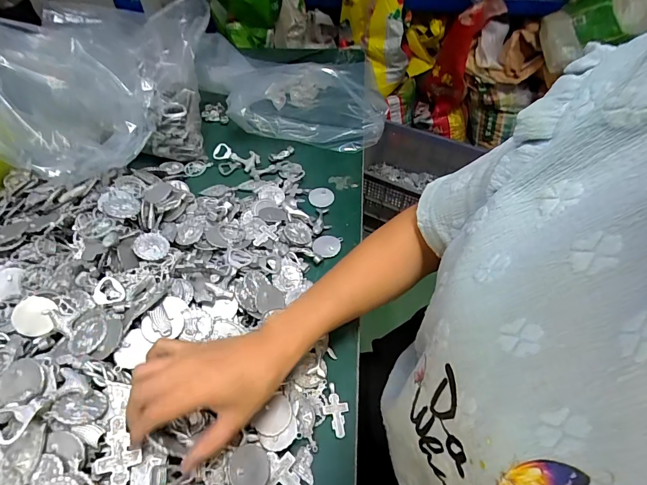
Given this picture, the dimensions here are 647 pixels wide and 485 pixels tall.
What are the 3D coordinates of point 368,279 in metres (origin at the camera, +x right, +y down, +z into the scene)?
(0.044, 0.036, 0.370)

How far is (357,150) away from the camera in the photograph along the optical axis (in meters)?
0.632

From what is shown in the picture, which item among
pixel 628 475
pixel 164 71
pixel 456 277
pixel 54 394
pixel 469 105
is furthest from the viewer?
pixel 469 105

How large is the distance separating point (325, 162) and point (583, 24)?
1.462 m

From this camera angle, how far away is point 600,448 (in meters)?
0.169

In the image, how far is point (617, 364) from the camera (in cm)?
17.6

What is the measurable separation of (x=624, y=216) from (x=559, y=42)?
1.634m

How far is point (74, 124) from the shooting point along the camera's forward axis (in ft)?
1.750

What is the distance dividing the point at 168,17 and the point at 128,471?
1.952 feet

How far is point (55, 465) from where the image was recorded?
276 millimetres

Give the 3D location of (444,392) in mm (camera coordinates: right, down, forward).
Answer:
(80, 99, 247)

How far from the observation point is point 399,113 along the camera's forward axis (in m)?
1.762

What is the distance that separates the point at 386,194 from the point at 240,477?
112.9 centimetres

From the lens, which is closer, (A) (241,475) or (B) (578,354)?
(B) (578,354)

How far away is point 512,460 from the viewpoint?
0.629ft

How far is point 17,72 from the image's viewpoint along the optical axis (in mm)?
444

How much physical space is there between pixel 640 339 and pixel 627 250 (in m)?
0.044

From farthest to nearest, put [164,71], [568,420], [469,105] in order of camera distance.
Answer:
[469,105] → [164,71] → [568,420]

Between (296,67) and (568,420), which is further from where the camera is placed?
(296,67)

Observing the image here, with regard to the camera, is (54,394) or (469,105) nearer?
(54,394)

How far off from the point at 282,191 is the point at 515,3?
5.613ft

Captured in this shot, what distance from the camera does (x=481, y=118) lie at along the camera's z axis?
177.0 centimetres

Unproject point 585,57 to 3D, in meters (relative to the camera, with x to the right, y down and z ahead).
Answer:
(0.180, -0.127, 0.256)
